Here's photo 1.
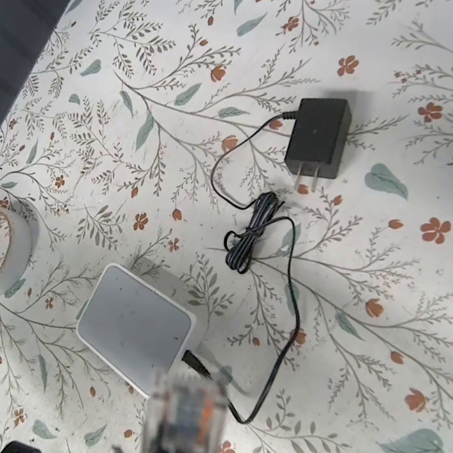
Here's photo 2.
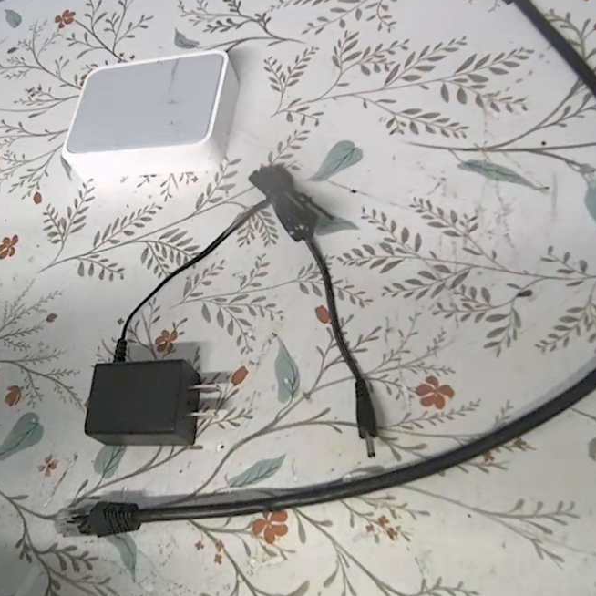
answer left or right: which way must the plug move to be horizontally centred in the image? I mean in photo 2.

right

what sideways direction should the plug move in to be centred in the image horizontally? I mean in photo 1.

left

